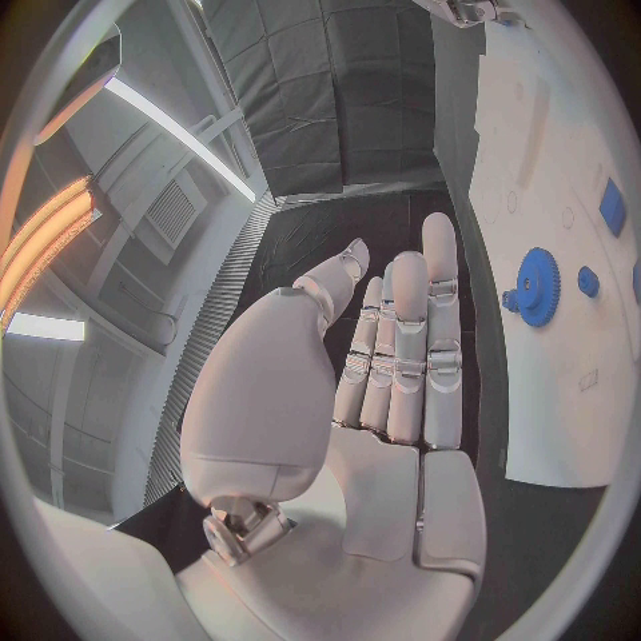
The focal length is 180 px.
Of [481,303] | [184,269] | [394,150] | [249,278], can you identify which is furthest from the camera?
[184,269]

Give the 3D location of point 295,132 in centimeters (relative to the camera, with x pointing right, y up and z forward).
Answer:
(-19.0, 102.2, 97.8)

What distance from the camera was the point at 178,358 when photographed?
1.598 metres

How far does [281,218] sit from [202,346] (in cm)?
129.1

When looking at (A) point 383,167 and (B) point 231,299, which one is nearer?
(A) point 383,167

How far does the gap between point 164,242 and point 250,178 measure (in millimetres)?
1372

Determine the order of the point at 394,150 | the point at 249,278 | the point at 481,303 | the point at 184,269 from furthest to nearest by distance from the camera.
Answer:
the point at 184,269 > the point at 249,278 > the point at 394,150 > the point at 481,303

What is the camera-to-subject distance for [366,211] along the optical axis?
1201mm

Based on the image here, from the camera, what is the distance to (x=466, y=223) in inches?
11.51

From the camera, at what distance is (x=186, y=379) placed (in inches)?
57.35

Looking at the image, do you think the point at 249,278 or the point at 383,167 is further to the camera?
the point at 249,278

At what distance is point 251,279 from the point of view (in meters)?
1.510

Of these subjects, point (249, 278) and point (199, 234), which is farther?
point (199, 234)

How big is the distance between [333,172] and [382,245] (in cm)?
61.8

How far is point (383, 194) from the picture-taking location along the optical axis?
1.197 meters

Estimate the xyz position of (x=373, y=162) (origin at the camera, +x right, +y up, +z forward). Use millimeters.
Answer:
(354, 918, 1099)

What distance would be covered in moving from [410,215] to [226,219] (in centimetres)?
220.7

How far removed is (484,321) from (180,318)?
2.475 metres

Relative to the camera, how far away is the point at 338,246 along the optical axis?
3.880ft

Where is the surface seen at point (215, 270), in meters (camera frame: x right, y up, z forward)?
(-1.282, 0.486, 1.915)

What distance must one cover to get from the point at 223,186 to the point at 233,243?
0.897 m

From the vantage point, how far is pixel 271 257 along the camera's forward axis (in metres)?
1.492

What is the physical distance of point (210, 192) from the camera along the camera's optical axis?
2.078 metres
